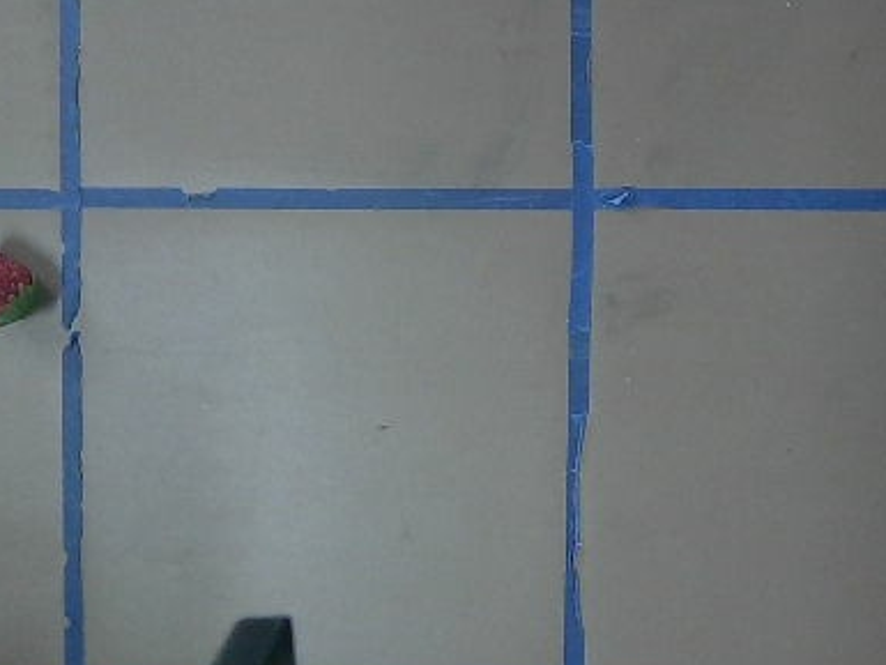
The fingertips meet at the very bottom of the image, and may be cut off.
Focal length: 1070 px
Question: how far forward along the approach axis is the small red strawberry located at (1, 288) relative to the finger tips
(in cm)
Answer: 32.7cm

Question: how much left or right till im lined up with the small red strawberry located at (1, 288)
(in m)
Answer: left: 0.258m

